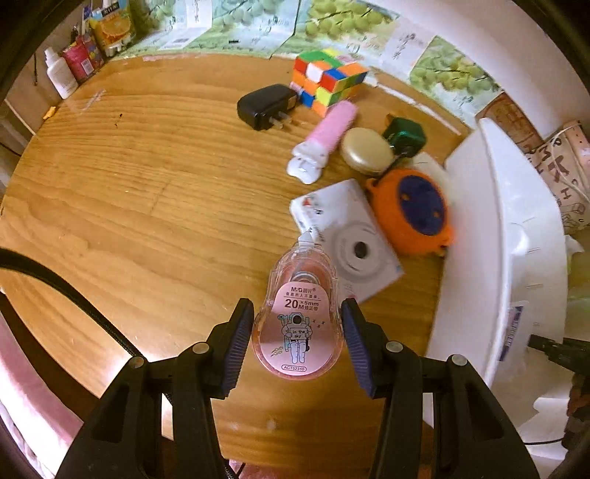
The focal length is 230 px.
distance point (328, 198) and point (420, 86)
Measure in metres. 0.316 metres
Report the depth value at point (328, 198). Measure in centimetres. 16.6 centimetres
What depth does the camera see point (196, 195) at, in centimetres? 17.3 centimetres
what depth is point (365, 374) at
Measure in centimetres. 7.0 centimetres
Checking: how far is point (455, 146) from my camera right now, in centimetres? 24.3 centimetres
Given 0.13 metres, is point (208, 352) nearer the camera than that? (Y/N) Y
